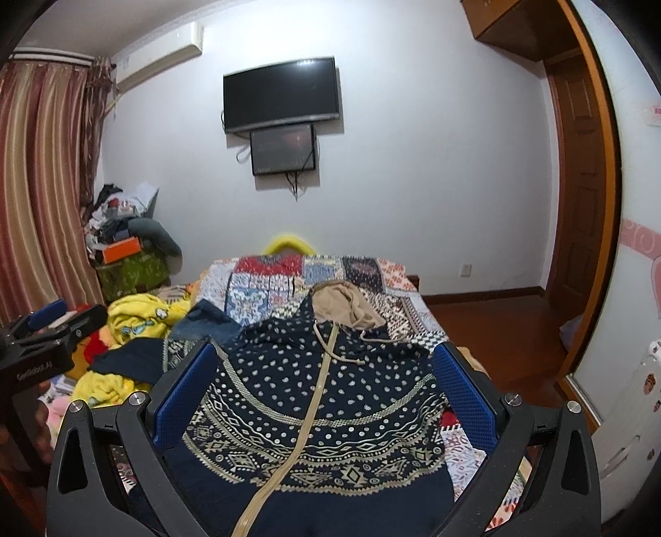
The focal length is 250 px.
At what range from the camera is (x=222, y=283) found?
2.571 ft

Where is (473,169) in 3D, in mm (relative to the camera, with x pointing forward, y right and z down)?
(1391, 1008, -692)

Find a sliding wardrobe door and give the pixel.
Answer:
(628,289)

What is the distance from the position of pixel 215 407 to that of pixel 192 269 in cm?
161.6

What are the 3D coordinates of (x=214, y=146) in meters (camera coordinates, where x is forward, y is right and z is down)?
(1.431, -0.724, -0.845)

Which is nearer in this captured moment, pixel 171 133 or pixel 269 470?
pixel 269 470

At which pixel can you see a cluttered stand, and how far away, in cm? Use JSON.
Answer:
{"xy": [124, 256], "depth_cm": 124.1}

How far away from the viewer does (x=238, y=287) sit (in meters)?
0.787

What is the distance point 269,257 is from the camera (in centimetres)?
94.8

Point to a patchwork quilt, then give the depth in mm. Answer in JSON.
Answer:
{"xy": [298, 277], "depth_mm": 851}

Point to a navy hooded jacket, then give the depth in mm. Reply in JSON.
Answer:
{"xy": [314, 397], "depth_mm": 401}

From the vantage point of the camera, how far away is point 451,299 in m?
1.716

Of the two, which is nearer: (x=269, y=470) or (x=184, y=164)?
(x=269, y=470)

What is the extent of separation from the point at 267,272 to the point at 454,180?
134.4 cm

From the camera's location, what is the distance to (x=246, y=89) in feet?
4.013

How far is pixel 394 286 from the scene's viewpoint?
33.50 inches

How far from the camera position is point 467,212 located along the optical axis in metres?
1.499

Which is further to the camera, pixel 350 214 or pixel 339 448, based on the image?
pixel 350 214

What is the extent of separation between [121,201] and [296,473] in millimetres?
1948

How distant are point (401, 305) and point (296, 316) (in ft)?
1.098

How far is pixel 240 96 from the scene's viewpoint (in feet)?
4.079
